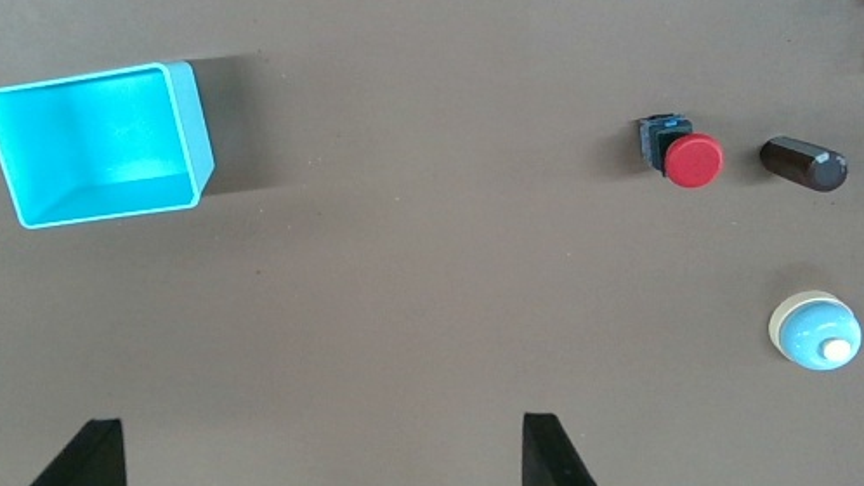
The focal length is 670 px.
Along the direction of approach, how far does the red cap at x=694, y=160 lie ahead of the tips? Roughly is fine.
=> Around 30 centimetres.
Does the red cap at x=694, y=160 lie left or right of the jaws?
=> Right.
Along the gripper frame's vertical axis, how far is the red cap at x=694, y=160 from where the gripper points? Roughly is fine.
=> Up: 5 centimetres.
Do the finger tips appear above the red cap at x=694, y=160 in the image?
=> No.
